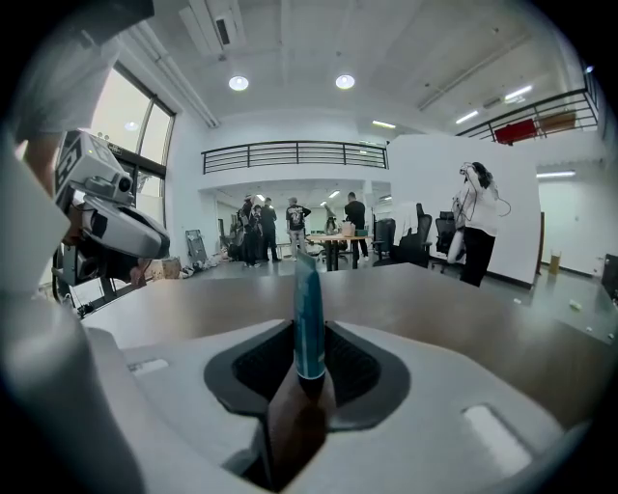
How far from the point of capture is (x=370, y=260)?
140.96 inches

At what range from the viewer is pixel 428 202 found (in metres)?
2.783

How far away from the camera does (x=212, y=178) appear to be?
11.922 ft

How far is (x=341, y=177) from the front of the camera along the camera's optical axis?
158.71 inches

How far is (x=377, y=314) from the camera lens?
0.183 meters

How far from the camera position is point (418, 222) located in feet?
4.798

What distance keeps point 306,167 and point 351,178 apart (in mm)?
1365

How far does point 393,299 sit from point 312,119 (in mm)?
5766

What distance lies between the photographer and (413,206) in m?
1.480

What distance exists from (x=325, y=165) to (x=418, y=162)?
252.1 centimetres

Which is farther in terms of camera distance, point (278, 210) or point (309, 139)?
point (278, 210)

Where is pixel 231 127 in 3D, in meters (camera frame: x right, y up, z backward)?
(-2.607, 3.969, -3.557)

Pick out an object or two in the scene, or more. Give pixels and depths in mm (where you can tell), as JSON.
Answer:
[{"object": "dark brown table", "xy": [464, 317]}, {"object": "slim teal bottle", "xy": [307, 288], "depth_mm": 92}]

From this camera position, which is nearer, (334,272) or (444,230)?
(334,272)

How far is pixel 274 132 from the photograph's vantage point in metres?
3.798

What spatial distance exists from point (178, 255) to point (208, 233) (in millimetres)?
1569

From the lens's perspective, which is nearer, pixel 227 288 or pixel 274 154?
pixel 227 288

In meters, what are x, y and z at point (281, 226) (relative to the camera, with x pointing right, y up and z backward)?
(-1.229, 0.959, -5.849)
